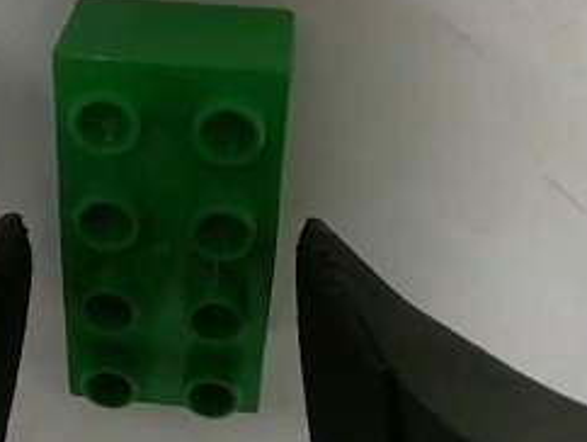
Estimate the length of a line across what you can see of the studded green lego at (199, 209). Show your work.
True span: about 3.0 cm
Edges: (61, 200), (276, 215)
Apparent span = sqrt((276 - 61)^2 + (215 - 200)^2) = 216 px
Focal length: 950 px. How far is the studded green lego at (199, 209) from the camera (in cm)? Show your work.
Depth = focal length * true span / apparent span = 950 * 3.0 / 216 = 13.2 cm
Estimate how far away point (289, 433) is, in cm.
18.4
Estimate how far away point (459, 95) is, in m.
0.142
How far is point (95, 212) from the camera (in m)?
0.134
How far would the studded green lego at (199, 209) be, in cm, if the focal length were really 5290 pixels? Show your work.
Depth = focal length * true span / apparent span = 5290 * 3.0 / 216 = 73.5 cm
